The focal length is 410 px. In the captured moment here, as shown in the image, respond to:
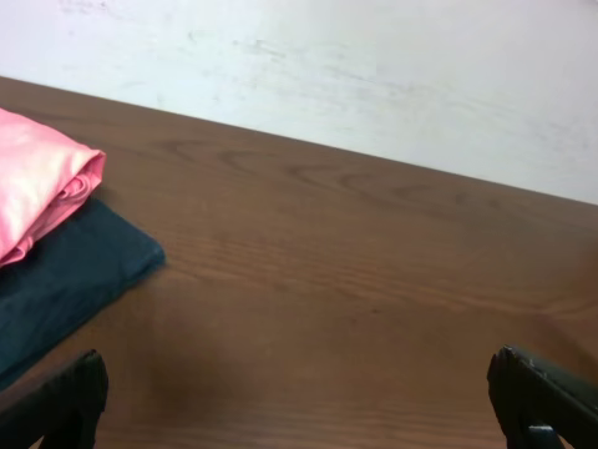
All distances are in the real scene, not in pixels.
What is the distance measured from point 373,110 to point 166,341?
0.52 metres

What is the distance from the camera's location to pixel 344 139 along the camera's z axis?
2.469 feet

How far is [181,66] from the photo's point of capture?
63.4 centimetres

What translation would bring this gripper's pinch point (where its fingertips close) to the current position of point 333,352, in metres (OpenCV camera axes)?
(0.038, 0.105, 0.346)

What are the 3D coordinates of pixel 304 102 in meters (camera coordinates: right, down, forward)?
(0.009, -0.209, 0.696)

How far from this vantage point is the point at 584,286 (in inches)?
26.93

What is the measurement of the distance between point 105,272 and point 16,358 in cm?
9.3

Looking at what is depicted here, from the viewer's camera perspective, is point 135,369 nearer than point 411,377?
Yes

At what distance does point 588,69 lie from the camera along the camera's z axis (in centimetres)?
70.4

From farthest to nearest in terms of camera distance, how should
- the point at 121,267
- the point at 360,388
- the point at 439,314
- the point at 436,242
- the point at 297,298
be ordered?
the point at 436,242 → the point at 439,314 → the point at 297,298 → the point at 360,388 → the point at 121,267

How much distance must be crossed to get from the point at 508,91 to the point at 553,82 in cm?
8.0

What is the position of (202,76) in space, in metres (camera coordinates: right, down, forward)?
(-0.155, -0.237, 0.649)

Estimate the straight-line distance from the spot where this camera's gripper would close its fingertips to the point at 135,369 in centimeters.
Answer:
32.2

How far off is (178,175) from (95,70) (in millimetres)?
229

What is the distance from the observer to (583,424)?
66mm

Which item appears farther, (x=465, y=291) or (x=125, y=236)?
(x=465, y=291)

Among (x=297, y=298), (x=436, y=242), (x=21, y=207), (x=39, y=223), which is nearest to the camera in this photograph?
(x=21, y=207)

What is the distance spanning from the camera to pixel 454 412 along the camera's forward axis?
43.1cm

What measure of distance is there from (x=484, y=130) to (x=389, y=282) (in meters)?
0.41

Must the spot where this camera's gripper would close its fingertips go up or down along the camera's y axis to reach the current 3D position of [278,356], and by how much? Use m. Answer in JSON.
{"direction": "down", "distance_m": 0.102}

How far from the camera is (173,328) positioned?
40.5cm

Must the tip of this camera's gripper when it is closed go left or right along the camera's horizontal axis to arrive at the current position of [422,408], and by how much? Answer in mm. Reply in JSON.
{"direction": "right", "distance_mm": 131}

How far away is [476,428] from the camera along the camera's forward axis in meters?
0.43

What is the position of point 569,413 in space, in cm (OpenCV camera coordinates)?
(4.7, 3.3, 6.9)

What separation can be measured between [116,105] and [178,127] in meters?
0.11

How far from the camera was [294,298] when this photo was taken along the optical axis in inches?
18.86

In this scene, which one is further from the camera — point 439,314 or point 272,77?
point 272,77
